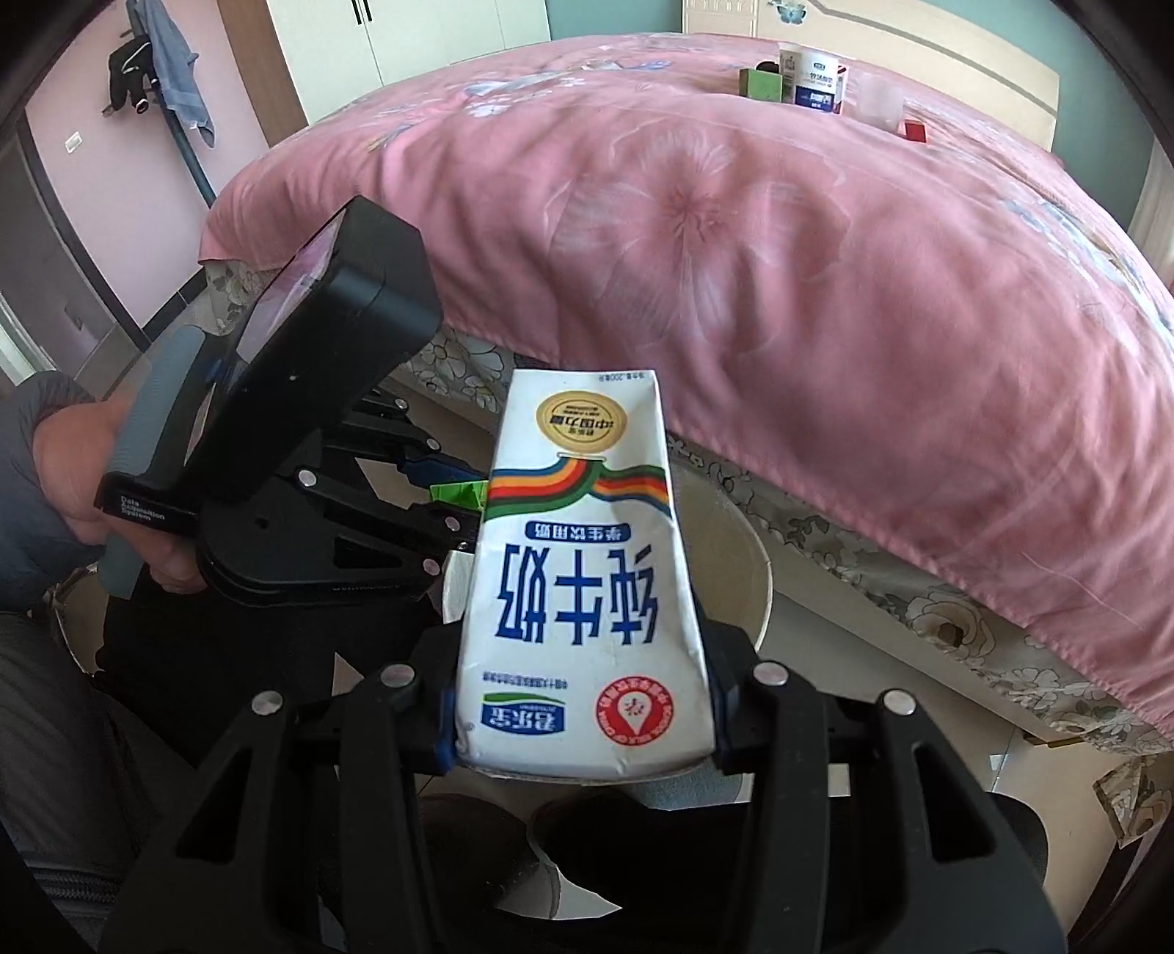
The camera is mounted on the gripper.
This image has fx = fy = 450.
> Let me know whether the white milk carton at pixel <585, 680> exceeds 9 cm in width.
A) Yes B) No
B
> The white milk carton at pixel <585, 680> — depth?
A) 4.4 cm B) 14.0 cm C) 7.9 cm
C
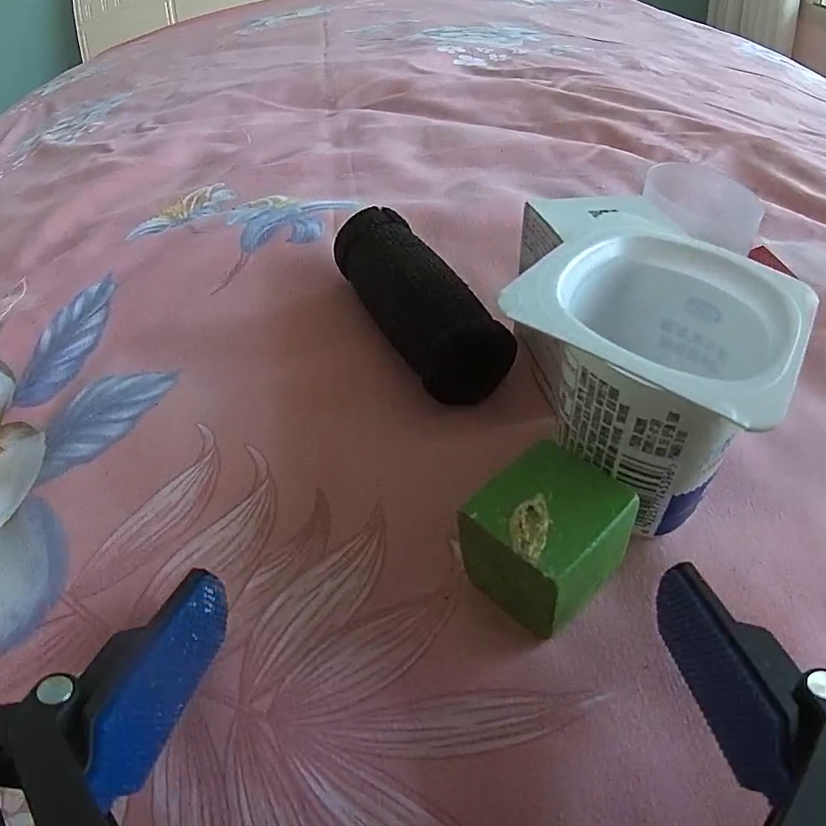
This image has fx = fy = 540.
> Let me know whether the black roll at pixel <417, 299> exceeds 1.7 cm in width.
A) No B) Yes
B
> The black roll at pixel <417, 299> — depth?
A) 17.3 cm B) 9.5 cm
A
